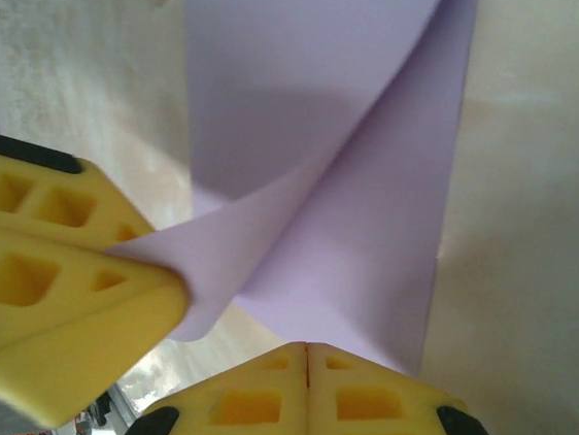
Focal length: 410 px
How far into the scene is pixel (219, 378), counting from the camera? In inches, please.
2.9 inches

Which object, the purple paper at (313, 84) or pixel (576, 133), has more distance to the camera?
the purple paper at (313, 84)

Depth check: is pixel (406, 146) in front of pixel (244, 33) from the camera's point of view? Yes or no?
yes

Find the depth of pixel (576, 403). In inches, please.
2.6 inches

